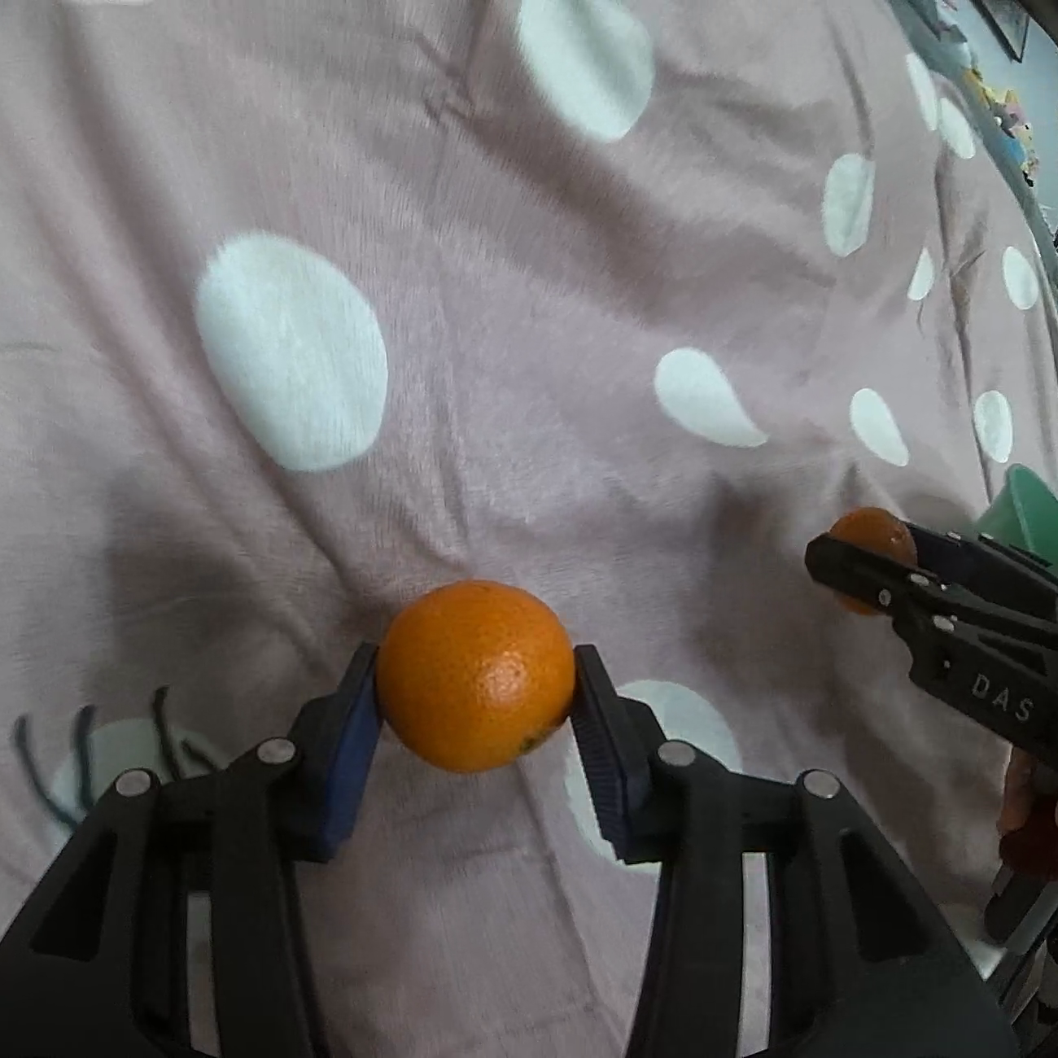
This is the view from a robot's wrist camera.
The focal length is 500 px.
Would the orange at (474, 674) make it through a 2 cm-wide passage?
No.
